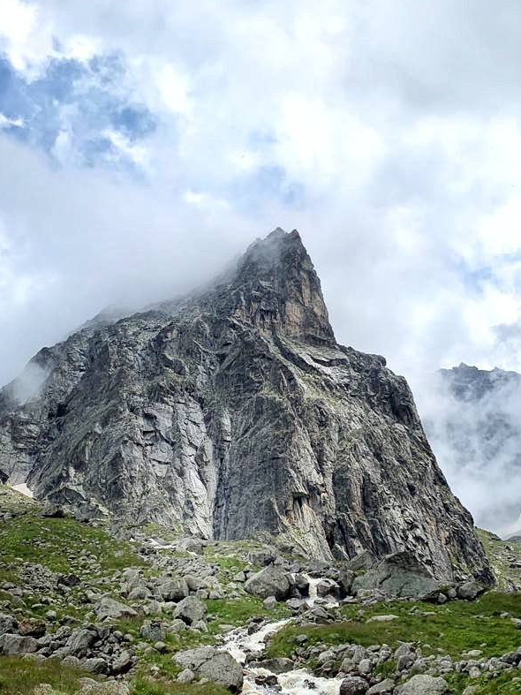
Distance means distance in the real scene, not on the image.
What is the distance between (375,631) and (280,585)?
17.5m

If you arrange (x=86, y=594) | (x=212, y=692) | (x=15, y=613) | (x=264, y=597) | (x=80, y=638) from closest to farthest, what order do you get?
(x=212, y=692) < (x=80, y=638) < (x=15, y=613) < (x=86, y=594) < (x=264, y=597)

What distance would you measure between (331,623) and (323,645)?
5843 mm

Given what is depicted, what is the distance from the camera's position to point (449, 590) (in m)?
47.6

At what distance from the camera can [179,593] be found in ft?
152

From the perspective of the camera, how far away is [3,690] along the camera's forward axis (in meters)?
17.9

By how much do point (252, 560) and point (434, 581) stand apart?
73.4 feet

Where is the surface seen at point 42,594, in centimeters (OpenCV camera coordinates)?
(-1522, 1747, 3971)

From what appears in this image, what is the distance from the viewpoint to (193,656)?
94.3 ft

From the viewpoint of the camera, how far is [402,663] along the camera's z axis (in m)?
28.1

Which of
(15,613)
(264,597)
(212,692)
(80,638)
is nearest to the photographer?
(212,692)

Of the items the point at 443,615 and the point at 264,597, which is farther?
the point at 264,597

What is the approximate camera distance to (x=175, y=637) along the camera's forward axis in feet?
114

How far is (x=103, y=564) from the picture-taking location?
54426mm

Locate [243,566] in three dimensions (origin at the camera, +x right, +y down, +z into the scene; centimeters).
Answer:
(-187, 2382, 6232)

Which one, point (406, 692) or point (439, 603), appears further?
point (439, 603)

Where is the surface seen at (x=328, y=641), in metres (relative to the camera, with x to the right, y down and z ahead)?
(3.96, 17.44, 33.91)

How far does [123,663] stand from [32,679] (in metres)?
7.12

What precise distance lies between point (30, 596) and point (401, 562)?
33.1 meters

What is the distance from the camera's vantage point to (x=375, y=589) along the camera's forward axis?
51.1 meters

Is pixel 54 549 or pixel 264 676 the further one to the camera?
pixel 54 549

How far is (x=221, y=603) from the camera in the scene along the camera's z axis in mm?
46040

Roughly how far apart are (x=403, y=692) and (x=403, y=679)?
2090 mm
